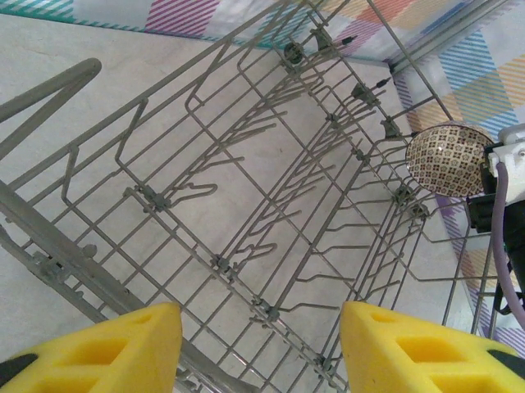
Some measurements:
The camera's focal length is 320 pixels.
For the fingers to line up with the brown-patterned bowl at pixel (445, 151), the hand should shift 23 cm to the right.
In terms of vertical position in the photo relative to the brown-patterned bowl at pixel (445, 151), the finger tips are further down.
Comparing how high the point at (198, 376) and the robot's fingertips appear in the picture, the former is lower.
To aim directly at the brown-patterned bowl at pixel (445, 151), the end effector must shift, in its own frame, down.
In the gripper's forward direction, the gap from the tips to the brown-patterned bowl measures 31 cm.
